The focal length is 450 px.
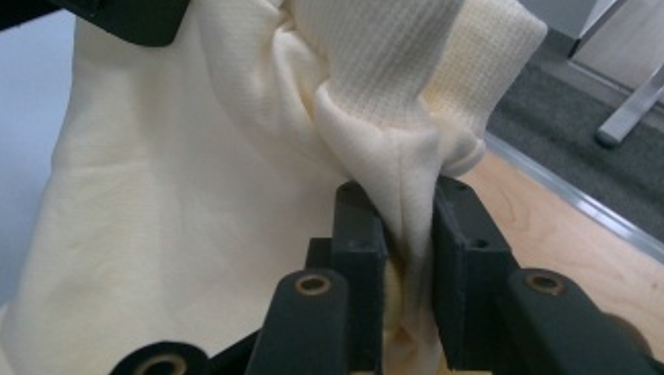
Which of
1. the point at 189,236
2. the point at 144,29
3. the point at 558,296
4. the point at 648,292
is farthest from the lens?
the point at 648,292

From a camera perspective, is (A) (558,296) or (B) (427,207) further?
(B) (427,207)

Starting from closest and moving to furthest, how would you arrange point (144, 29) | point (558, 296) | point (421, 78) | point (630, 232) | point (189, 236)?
point (558, 296), point (421, 78), point (144, 29), point (189, 236), point (630, 232)

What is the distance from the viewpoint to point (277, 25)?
0.307 feet

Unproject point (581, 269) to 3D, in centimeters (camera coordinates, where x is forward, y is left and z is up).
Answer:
(30.9, -18.0, -5.9)

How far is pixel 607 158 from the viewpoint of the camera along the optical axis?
115.7cm

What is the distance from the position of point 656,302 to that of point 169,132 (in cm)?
33.4

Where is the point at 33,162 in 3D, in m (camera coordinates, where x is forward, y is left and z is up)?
(0.336, 0.216, 0.018)

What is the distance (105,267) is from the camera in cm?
13.1

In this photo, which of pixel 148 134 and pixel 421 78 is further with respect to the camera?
pixel 148 134

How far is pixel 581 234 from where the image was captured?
32.7 cm

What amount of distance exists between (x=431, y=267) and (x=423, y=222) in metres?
0.010

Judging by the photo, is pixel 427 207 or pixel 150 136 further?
pixel 150 136

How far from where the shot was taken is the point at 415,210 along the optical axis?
0.087 metres

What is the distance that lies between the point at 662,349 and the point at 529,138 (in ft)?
3.304

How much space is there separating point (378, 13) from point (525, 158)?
1.187 meters

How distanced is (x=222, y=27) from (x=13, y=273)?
0.271 m

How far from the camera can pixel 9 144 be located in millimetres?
345

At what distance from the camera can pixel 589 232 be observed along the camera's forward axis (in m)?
0.328

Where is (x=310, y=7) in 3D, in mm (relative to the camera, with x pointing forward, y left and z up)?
(88, 4, 35)

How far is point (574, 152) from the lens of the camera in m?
1.168

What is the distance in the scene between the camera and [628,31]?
1.515 meters

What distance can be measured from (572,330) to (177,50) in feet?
0.352
